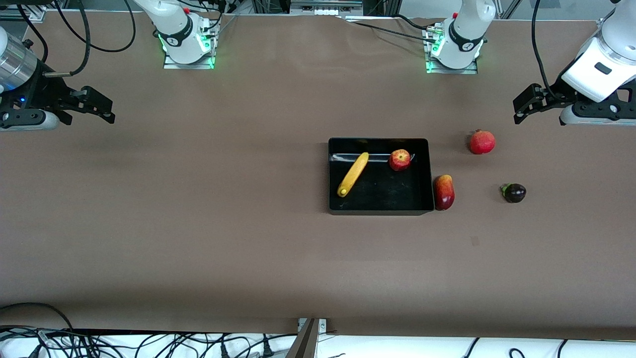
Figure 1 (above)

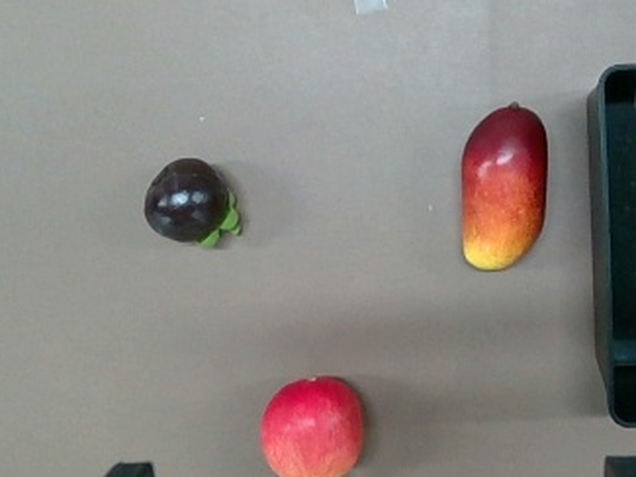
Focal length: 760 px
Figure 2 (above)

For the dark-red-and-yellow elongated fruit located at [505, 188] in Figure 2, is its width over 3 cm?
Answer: Yes
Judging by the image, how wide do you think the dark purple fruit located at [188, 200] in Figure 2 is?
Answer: Approximately 5.7 cm
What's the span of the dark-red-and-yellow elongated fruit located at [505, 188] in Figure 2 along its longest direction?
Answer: Approximately 11.7 cm
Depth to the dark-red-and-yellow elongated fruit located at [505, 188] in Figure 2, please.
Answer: Approximately 53.7 cm
